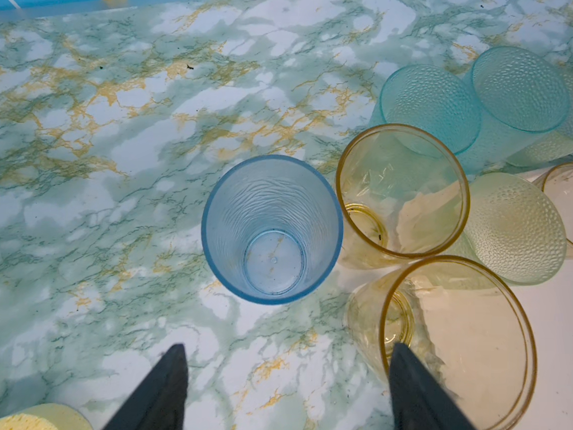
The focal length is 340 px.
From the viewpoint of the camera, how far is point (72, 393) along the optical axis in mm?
303

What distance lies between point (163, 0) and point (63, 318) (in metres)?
0.367

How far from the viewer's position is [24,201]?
1.118ft

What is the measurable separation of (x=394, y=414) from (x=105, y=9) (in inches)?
19.90

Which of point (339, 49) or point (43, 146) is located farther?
point (339, 49)

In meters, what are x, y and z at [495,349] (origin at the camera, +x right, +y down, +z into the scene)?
(0.122, 0.072, 0.209)

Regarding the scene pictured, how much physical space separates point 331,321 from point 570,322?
0.221m

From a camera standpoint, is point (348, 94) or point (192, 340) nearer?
point (192, 340)

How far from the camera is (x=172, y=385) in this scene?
8.4cm

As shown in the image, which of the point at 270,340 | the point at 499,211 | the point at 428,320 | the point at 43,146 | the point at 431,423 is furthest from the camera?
the point at 43,146

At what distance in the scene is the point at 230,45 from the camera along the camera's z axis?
399mm

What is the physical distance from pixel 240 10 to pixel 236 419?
42.1cm

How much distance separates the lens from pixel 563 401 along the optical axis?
312mm

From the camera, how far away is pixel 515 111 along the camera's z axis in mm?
259

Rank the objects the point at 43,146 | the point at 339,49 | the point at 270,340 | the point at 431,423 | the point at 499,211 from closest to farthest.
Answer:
the point at 431,423, the point at 499,211, the point at 270,340, the point at 43,146, the point at 339,49

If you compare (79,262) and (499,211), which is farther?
(79,262)

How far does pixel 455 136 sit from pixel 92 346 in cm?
34.4

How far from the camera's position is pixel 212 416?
11.90 inches

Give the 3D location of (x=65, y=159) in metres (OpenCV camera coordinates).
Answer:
(-0.233, -0.057, 0.353)

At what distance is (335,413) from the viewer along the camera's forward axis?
0.306 metres

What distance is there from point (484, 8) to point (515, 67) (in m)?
0.230

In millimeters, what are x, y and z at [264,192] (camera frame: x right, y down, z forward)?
(-16, -18, 257)

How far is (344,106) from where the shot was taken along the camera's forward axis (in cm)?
38.2
